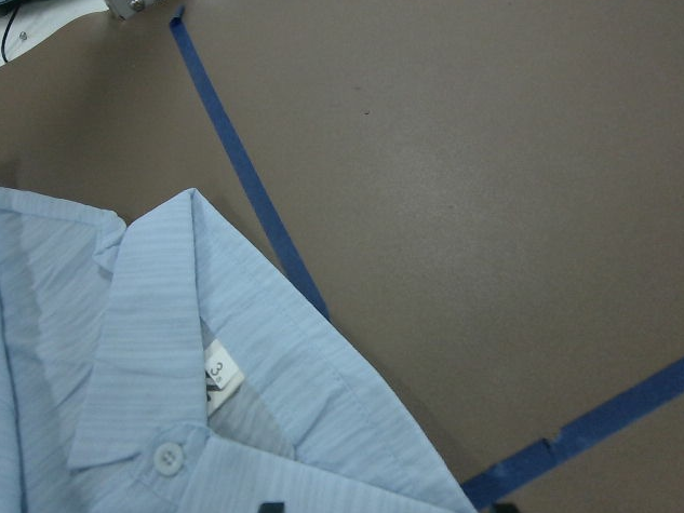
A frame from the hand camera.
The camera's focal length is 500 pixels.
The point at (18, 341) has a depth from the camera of 24.9 cm.
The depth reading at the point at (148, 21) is 35.9 cm.
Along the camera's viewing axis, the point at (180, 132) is 29.8 cm out.
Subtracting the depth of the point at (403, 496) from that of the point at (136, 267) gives 7.7 cm.
